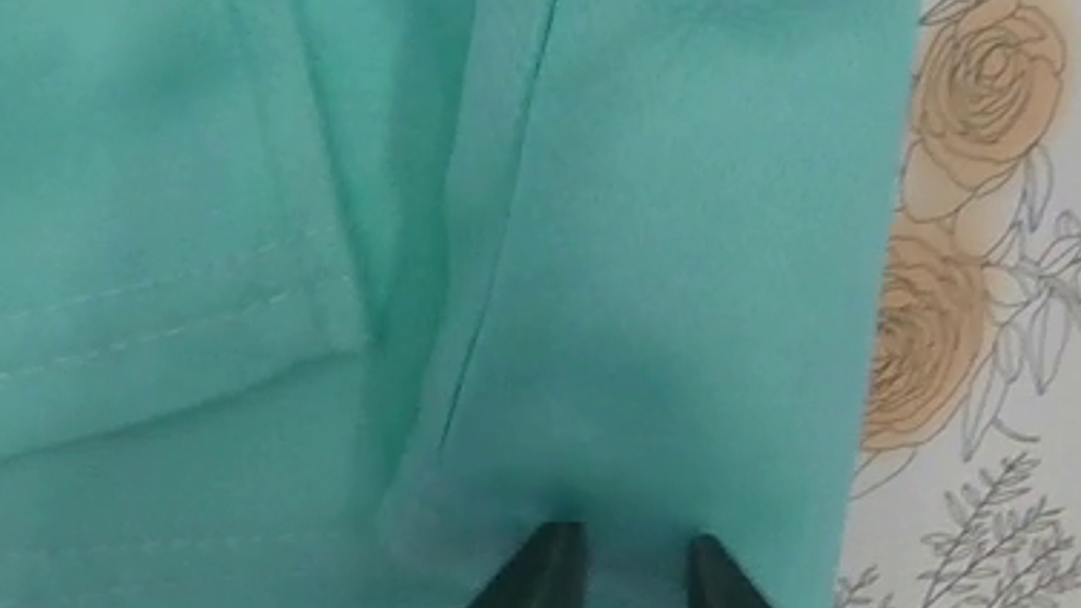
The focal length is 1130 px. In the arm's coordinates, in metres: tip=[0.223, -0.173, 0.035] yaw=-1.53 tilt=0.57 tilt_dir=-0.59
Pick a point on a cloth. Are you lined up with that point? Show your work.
Cloth: pixel (173, 150)
Going straight down, the gripper lands at: (622, 547)
Offset right in the image ≈ -0.048 m
Offset up in the image ≈ 0.052 m
Image right, in the arm's axes = (cos(yaw), sin(yaw)) = (cos(-1.53), sin(-1.53)) = (0.041, -0.999)
Image up, in the arm's axes = (-sin(yaw), cos(yaw)) = (0.999, 0.041)
Move = offset right × image right + offset up × image up = -0.048 × (0.041, -0.999) + 0.052 × (0.999, 0.041) = (0.050, 0.050) m
Goal = tip + move = (0.223, -0.173) + (0.050, 0.050) = (0.273, -0.123) m
Distance to move = √(0.050² + 0.050²) = 0.071 m
Lined up (within 0.02 m)? 0.071 ≥ 0.02, so no
